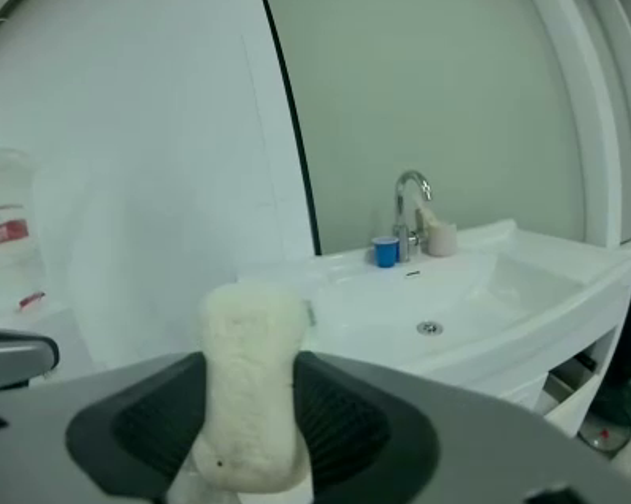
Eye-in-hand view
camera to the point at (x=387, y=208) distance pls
around 920 mm
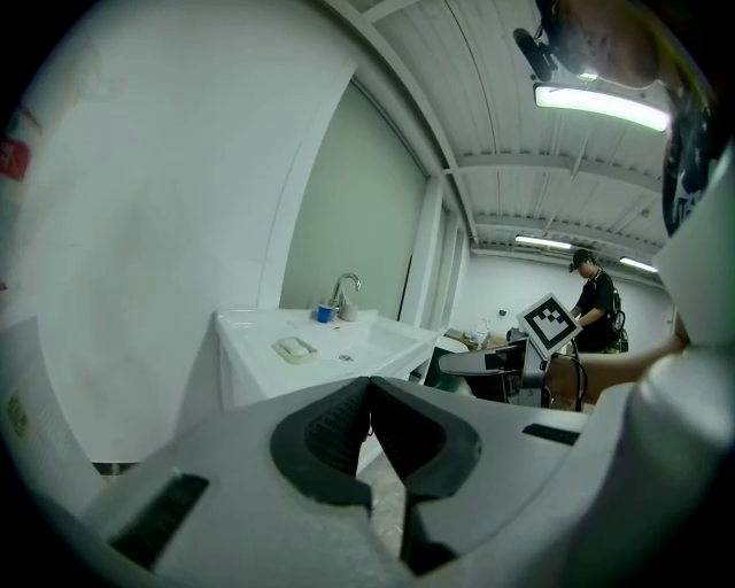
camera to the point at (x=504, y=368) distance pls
around 174 mm
